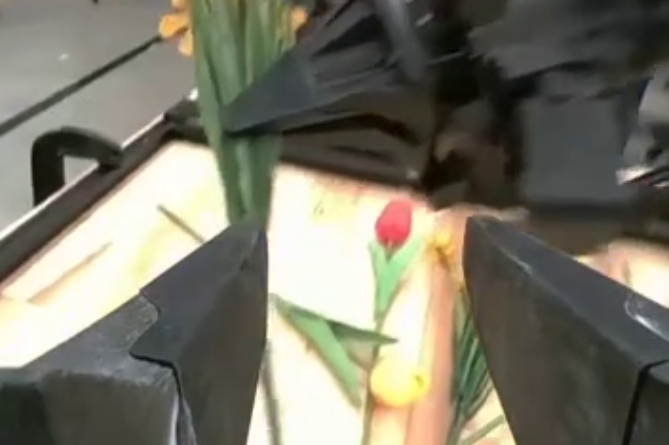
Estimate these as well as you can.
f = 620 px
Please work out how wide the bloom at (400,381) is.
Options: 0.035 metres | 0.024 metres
0.035 metres
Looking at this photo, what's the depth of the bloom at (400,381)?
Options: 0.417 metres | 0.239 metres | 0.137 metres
0.417 metres
